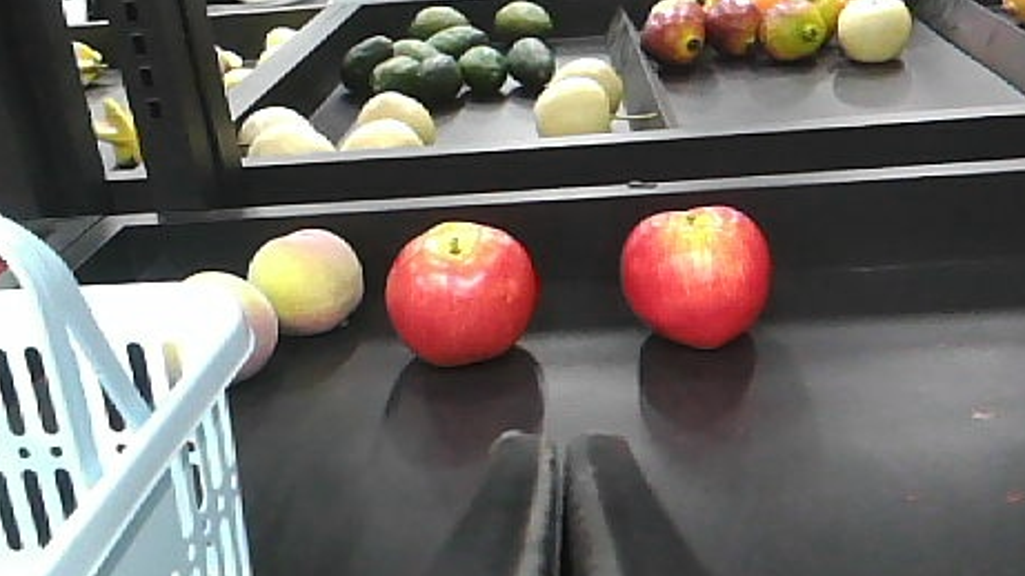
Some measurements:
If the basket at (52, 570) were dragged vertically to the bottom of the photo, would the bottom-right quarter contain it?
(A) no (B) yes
(A)
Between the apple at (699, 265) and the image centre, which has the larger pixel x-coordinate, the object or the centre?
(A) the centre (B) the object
(B)
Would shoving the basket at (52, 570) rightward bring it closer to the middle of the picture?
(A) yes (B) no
(A)
